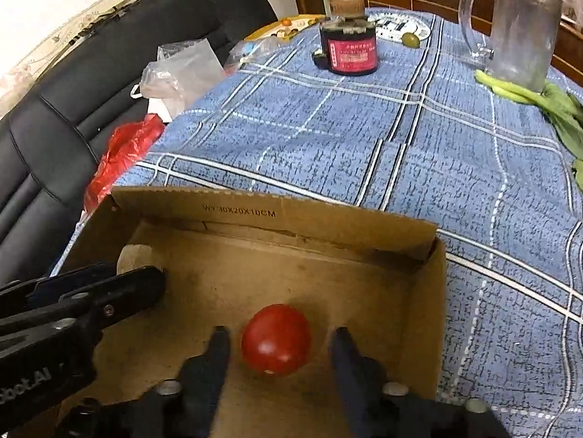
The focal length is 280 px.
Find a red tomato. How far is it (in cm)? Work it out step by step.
Pixel: (276, 338)
Opposite edges: (241, 338), (312, 341)
Size in the image = √((312 − 241)² + (341 − 338)²) = 71 px
Actual size ≈ 3.0 cm
Depth = focal length × actual size / size in the image = 280 × 3.0 / 71 = 11.8 cm
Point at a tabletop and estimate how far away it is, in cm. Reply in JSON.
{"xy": [422, 149], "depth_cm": 15.6}
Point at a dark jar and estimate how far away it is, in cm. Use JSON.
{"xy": [350, 50], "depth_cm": 21.3}
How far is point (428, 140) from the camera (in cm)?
17.7
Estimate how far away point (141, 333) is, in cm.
15.0
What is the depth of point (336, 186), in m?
0.172
